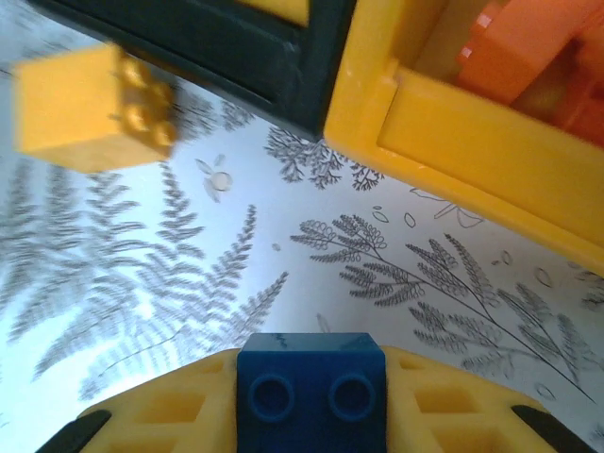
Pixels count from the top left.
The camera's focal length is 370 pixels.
the black bin at pixel (236, 46) camera distance	105 mm
the blurred yellow brick at pixel (85, 109) camera distance	119 mm
the blue brick at pixel (311, 382) camera distance	78 mm
the spot at (237, 269) camera distance	139 mm
the orange-yellow bin at pixel (453, 132) camera distance	91 mm
the spot at (512, 356) camera distance	122 mm
